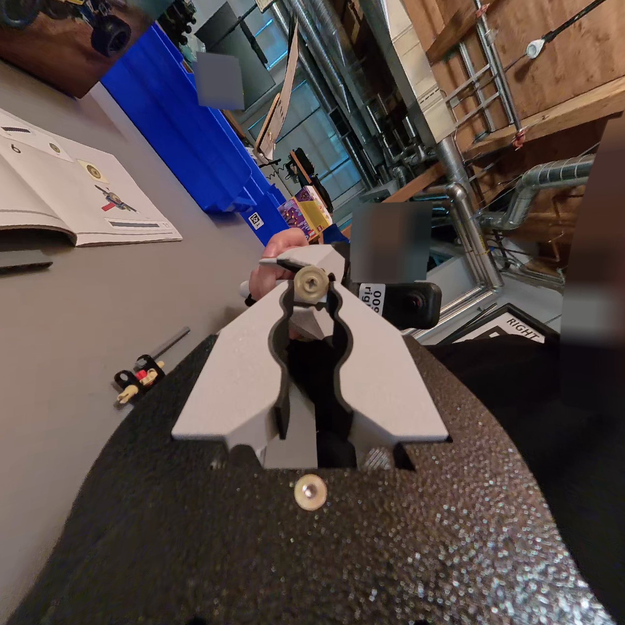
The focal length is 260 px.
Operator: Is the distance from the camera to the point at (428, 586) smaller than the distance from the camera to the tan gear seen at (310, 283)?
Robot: Yes
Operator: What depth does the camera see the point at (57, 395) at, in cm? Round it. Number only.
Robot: 12
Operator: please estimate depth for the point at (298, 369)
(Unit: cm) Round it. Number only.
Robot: 37
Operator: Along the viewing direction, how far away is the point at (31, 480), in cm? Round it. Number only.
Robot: 10
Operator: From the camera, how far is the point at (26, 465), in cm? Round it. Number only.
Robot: 10
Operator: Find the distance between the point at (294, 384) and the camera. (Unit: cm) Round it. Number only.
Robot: 34
